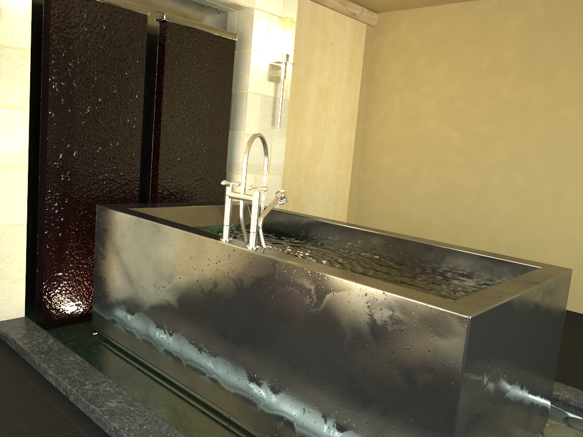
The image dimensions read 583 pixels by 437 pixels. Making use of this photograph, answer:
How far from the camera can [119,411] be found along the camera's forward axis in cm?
197

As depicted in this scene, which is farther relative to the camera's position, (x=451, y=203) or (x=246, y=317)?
(x=451, y=203)

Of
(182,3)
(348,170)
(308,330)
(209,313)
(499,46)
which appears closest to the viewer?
(308,330)

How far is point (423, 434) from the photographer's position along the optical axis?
4.88ft

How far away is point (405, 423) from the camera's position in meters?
1.53

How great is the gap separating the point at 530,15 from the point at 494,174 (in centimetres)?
141

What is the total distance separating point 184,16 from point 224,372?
265cm

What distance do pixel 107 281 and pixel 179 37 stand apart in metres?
1.66

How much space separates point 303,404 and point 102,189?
76.5 inches

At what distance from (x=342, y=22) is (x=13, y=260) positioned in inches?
146

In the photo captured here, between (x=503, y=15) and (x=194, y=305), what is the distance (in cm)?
395

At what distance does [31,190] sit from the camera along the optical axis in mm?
3060

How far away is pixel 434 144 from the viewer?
5038 millimetres

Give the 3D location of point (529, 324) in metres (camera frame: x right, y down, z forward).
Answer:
(0.86, 0.41, 1.81)

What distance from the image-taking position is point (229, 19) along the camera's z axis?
3927mm

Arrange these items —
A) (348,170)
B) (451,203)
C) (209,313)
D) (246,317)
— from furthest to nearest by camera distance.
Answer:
(348,170)
(451,203)
(209,313)
(246,317)

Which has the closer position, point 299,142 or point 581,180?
point 581,180

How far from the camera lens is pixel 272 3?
12.7ft

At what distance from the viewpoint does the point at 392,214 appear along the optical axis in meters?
5.39

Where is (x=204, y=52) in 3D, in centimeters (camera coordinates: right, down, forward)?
(-60, -109, 349)

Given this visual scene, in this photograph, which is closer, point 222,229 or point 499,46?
point 222,229

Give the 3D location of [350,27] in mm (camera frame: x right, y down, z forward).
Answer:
(604, -1861, 5123)

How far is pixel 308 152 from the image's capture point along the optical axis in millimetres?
4930
